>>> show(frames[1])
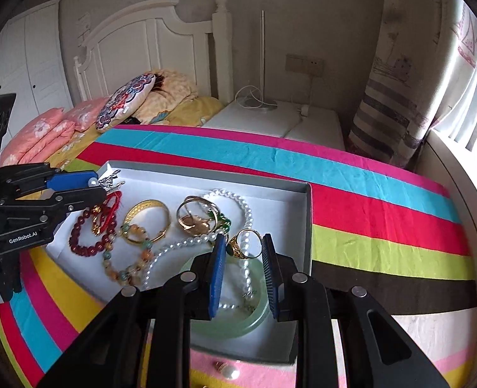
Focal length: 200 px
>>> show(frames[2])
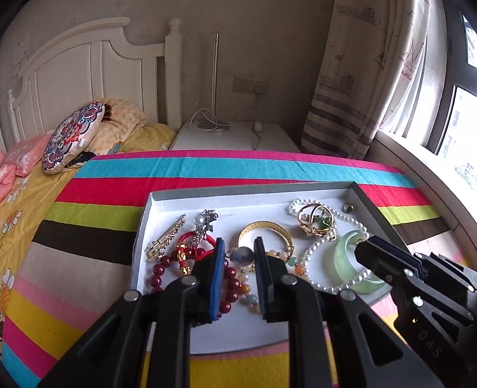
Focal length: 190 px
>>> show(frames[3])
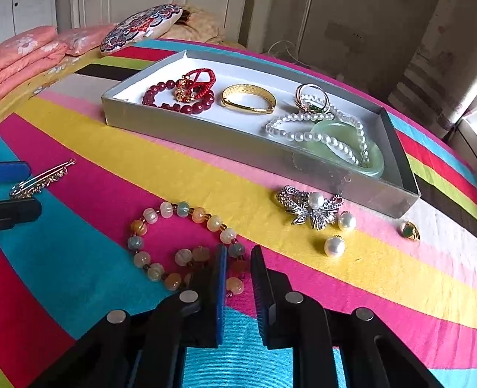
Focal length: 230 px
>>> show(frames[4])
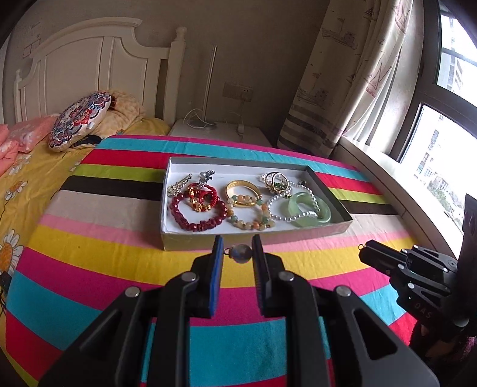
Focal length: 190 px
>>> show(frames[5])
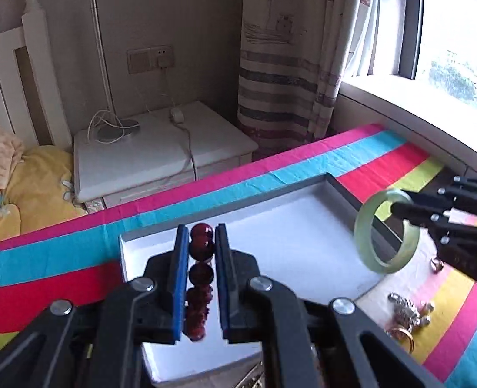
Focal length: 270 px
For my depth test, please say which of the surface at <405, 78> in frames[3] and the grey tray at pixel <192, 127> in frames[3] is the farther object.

The surface at <405, 78> in frames[3] is more distant.

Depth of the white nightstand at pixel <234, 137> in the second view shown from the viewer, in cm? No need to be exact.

About 78 cm from the camera.

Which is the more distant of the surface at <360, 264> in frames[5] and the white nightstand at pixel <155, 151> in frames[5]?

The white nightstand at pixel <155, 151> in frames[5] is the more distant one.

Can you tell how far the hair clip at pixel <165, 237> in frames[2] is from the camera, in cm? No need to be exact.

Maybe 18 cm.

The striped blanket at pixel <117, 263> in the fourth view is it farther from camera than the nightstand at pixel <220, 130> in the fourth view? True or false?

False

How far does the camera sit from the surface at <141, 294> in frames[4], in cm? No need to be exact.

Around 7 cm.

